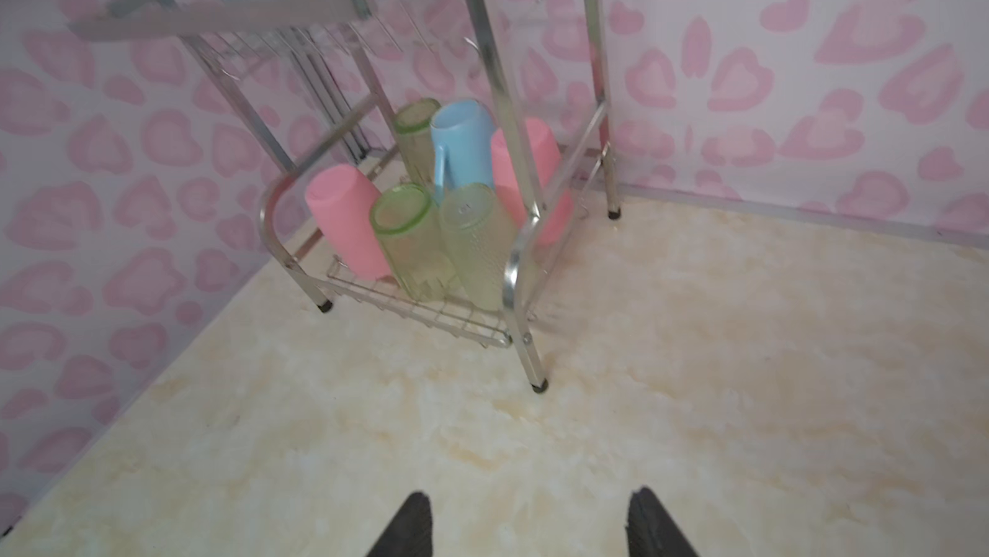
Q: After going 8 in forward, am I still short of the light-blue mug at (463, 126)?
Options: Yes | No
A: Yes
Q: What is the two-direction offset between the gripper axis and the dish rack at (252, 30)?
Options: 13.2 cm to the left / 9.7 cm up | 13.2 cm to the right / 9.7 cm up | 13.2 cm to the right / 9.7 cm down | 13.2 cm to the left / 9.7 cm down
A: 13.2 cm to the left / 9.7 cm up
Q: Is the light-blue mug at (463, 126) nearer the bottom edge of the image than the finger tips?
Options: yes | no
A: no
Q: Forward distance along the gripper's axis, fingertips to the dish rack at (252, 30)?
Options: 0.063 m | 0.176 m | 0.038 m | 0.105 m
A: 0.176 m
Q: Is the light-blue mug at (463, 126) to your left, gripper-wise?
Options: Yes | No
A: Yes
